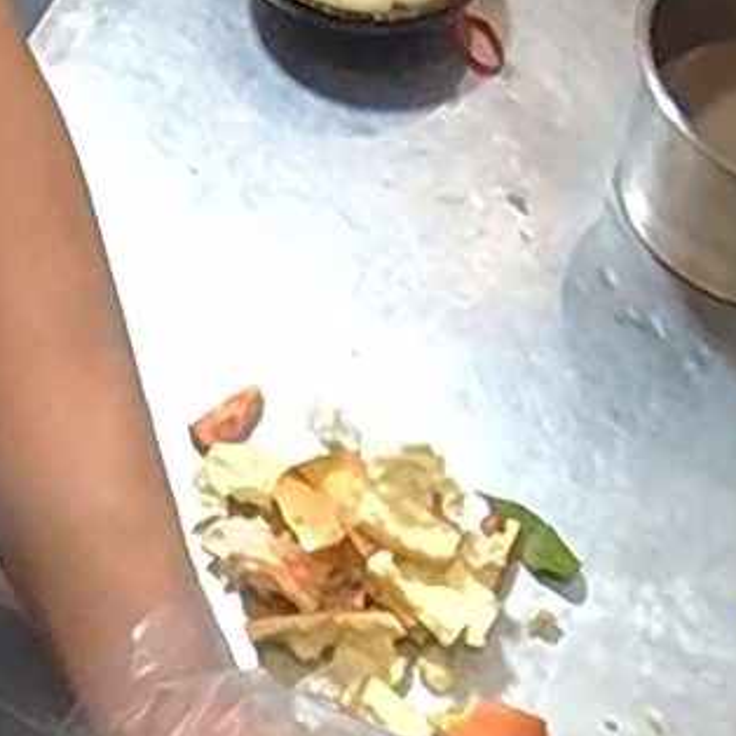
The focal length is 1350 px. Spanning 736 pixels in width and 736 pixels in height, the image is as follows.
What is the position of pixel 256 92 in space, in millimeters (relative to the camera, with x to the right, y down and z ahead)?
(-52, -127, 626)

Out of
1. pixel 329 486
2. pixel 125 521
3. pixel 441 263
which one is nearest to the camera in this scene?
pixel 125 521

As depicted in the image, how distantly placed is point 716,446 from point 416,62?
0.23m

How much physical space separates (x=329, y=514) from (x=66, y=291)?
0.572 ft

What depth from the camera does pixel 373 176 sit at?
612mm

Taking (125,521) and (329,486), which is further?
(329,486)

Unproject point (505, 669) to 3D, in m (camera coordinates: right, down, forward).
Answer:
(0.049, 0.109, 0.490)

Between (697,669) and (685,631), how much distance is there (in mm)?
14

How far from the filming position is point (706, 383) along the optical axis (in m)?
0.56

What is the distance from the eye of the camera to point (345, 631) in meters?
0.47

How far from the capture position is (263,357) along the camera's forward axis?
1.790ft

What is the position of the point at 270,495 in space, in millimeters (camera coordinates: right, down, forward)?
(-36, 47, 497)

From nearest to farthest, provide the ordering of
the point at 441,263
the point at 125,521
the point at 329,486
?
the point at 125,521 → the point at 329,486 → the point at 441,263

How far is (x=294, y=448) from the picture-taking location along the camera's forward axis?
1.733ft

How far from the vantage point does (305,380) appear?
0.54m

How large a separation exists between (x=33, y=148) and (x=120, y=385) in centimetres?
6.4

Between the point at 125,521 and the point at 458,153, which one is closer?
the point at 125,521

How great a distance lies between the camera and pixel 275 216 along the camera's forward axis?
59.1cm

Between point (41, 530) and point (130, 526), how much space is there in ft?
0.07

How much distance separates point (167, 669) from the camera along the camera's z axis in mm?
324

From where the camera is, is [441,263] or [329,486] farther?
[441,263]

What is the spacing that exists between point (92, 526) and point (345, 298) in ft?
0.85

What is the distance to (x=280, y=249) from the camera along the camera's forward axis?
0.58m
